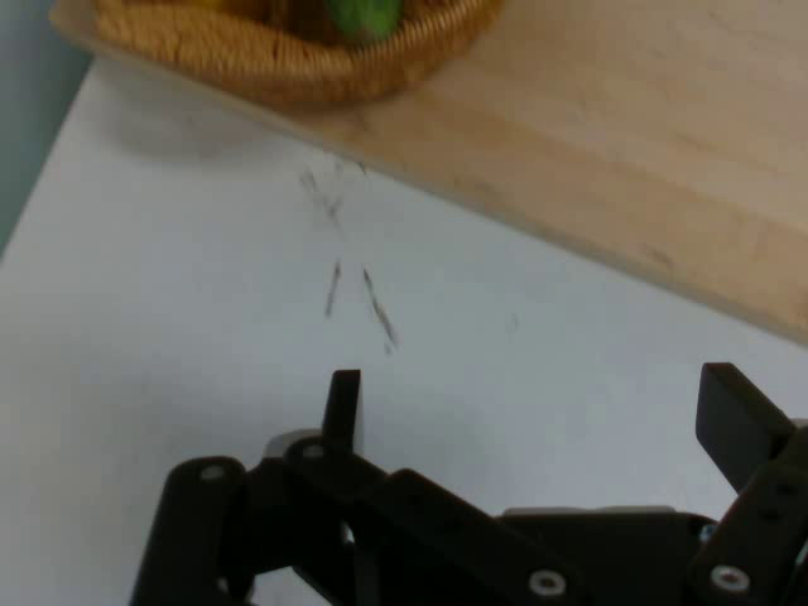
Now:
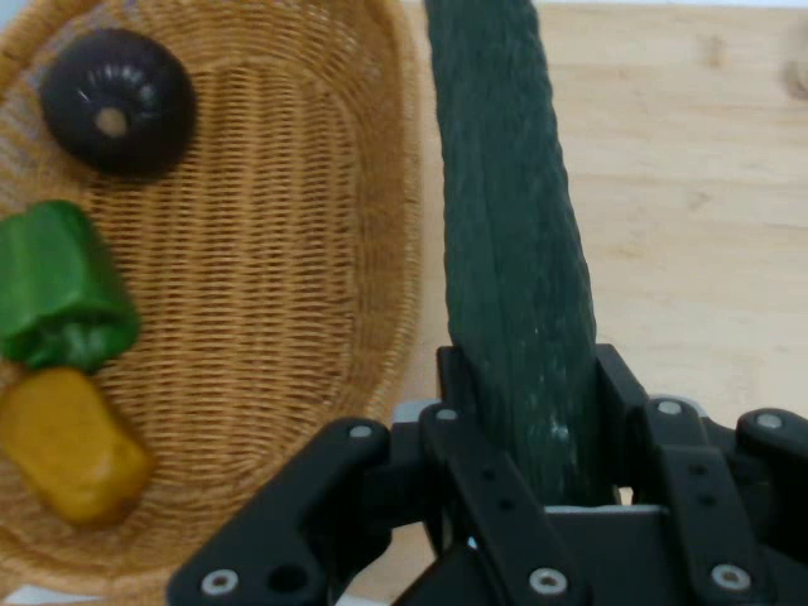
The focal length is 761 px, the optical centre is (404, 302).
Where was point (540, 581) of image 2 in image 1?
on the gripper
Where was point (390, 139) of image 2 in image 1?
out of view
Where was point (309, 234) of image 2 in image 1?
out of view
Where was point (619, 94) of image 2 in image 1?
out of view
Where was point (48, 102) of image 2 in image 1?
out of view
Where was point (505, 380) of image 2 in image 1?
out of view
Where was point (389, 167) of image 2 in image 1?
out of view
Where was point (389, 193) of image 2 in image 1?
out of view
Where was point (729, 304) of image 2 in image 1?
out of view
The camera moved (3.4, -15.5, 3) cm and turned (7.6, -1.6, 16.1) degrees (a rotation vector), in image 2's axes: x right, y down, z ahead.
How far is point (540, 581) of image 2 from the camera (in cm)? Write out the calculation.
Match in image 1: it moves with the camera, so can't triangulate
Depth ≈ 9.4 cm
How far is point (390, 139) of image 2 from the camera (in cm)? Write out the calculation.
Match in image 1: out of view, so can't triangulate
Depth ≈ 40.2 cm
